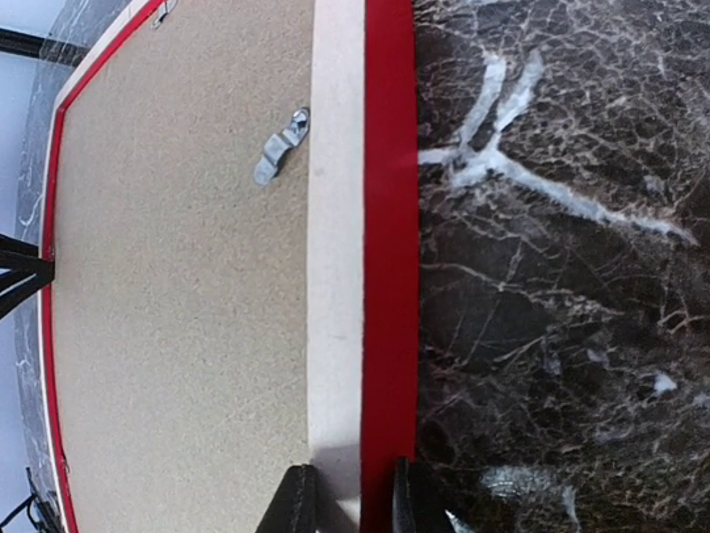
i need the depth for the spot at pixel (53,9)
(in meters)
Depth: 0.514 m.
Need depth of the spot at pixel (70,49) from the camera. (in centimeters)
The spot at pixel (70,49) sits about 37.3 cm away.
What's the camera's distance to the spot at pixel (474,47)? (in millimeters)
Somewhere near 93 mm.
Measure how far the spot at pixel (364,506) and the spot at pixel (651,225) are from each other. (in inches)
2.9 in or so.
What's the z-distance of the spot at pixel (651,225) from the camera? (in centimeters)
Depth: 6.9 cm.
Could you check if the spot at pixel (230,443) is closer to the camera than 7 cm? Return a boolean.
false
